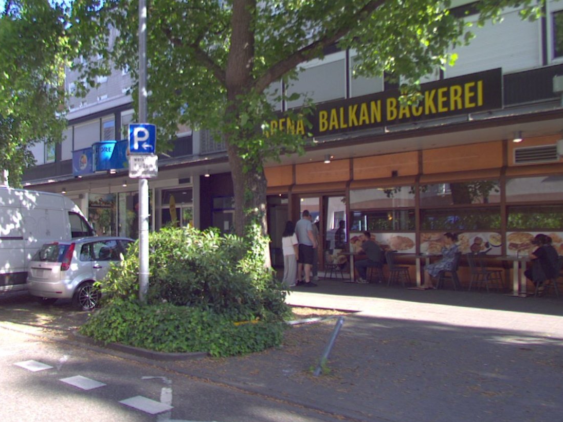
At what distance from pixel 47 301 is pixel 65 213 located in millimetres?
2558

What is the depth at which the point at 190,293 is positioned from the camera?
736cm

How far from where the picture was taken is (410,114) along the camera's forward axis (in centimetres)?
1199

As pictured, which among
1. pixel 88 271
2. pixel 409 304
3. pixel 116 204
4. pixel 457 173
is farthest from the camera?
pixel 116 204

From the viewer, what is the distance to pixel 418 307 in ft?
34.1

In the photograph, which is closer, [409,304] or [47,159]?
[409,304]

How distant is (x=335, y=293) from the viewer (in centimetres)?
1238

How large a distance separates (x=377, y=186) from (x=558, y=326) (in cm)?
644

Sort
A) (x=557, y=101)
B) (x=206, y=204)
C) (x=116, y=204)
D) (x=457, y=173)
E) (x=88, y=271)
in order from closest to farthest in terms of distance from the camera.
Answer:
(x=88, y=271) < (x=557, y=101) < (x=457, y=173) < (x=206, y=204) < (x=116, y=204)

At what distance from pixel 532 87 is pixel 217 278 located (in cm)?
912

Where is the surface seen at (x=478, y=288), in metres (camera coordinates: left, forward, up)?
(-4.49, 12.95, -1.77)

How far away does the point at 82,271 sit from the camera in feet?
31.6

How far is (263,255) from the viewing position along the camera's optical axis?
8.80 meters

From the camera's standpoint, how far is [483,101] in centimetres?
1117

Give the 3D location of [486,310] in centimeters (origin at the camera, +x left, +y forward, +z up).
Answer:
(-364, 1011, -176)

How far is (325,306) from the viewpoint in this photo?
1051cm

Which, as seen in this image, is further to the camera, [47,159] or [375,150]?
[47,159]

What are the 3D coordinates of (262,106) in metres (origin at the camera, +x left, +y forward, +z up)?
(0.33, 8.60, 1.68)

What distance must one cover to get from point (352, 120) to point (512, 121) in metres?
3.36

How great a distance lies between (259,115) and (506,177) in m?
6.80

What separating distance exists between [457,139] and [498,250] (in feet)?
8.61

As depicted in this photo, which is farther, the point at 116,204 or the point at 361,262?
the point at 116,204

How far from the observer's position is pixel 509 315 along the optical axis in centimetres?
960
